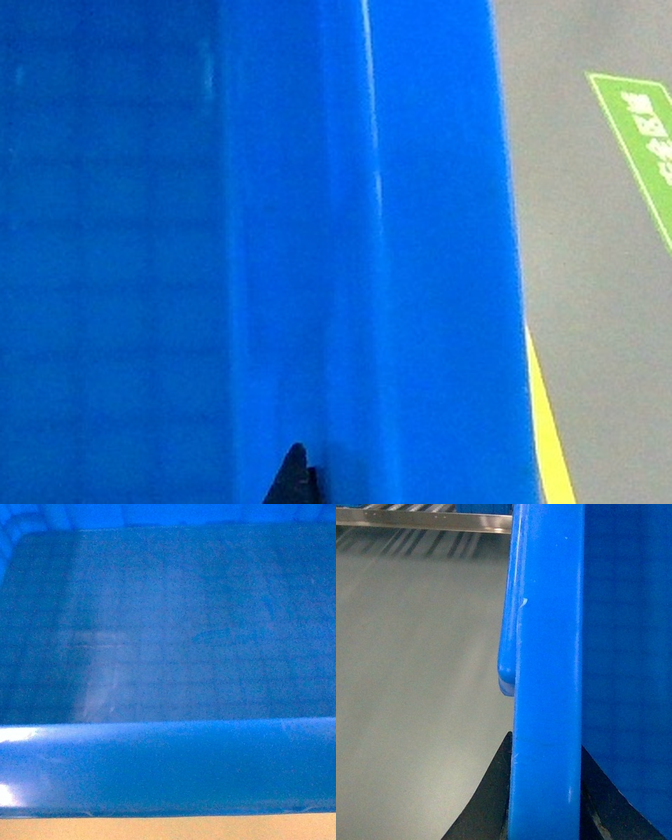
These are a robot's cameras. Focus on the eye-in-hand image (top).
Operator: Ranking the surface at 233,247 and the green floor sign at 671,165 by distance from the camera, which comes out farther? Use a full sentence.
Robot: Of the surface at 233,247 and the green floor sign at 671,165, the one sitting further away is the green floor sign at 671,165.
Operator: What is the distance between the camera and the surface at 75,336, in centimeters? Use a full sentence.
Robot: From where the picture was taken, the surface at 75,336 is about 20.9 cm away.
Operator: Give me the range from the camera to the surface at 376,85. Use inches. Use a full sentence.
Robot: Looking through the camera, the surface at 376,85 is about 2.8 in away.
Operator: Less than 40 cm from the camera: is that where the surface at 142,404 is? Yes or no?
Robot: yes
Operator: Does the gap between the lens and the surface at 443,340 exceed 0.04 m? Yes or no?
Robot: yes
